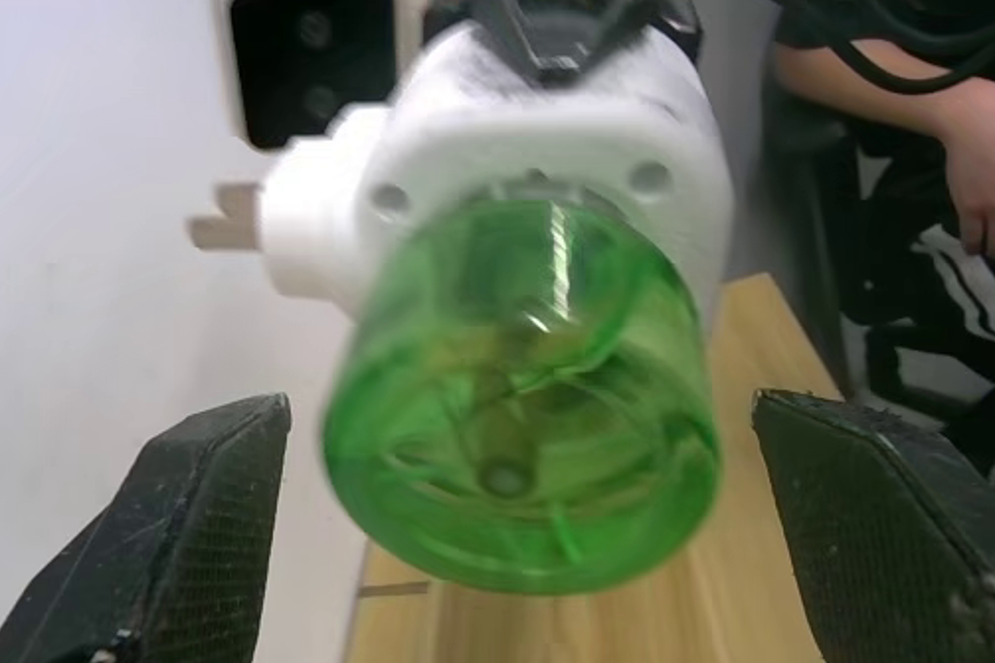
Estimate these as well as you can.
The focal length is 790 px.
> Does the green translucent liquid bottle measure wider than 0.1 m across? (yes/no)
No.
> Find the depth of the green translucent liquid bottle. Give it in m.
Maybe 0.091 m.
